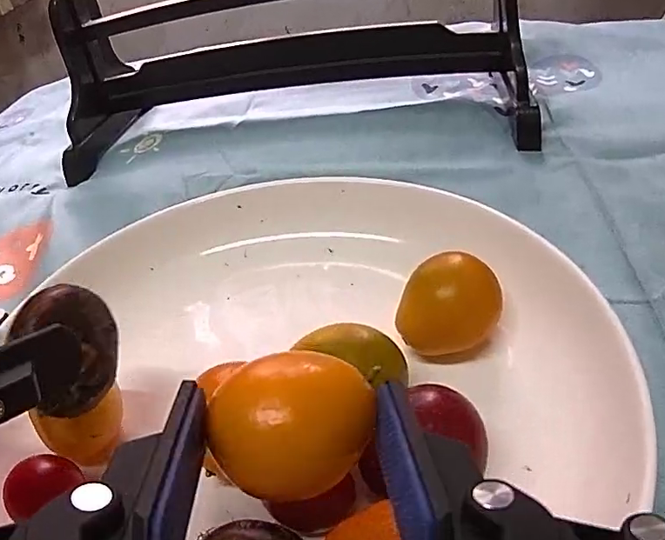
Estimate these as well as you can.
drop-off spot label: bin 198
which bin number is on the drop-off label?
the drop-off label says bin 198.
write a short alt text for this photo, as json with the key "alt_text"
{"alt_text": "a gripper holding a shiny orange fruit above other small colorful fruits"}
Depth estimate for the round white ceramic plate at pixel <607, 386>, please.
That's 15.9 centimetres.
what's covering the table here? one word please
tablecloth
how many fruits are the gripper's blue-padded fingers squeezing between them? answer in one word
one
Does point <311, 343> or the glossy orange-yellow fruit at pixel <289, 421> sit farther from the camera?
Point <311, 343> sits farther back.
